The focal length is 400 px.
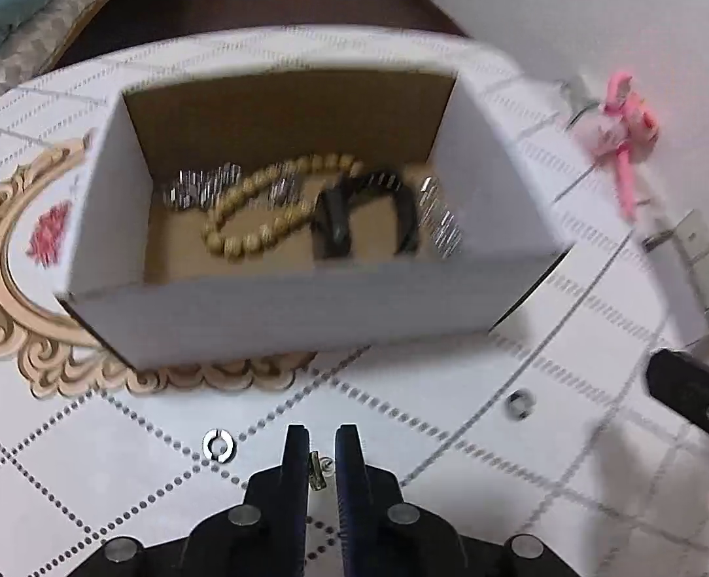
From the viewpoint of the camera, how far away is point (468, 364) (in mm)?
183

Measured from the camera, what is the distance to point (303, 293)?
0.418ft

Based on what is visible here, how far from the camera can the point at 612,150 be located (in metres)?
0.651

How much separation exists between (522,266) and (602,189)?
0.675 feet

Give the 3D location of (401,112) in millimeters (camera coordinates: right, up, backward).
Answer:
(28, 98, -208)

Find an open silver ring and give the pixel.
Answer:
[218, 446]

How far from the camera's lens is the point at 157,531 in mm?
127

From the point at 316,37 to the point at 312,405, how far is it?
0.330 metres

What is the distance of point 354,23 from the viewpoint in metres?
1.284

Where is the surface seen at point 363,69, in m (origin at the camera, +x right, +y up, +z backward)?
(0.007, 0.110, -0.180)

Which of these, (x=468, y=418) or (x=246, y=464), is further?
(x=468, y=418)

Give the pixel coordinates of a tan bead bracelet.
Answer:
(263, 207)

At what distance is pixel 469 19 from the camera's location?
116.2 cm

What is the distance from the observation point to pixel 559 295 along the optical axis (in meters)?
0.212

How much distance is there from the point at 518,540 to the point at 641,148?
0.860 m

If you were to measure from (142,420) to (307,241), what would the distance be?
0.384ft

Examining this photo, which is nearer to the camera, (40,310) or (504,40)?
(40,310)

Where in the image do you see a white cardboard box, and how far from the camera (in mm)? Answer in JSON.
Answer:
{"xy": [290, 319], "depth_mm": 143}

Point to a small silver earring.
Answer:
(319, 469)

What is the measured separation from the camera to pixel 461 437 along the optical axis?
0.165 m

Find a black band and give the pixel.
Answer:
(355, 207)

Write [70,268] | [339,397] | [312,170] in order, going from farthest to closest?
1. [312,170]
2. [339,397]
3. [70,268]
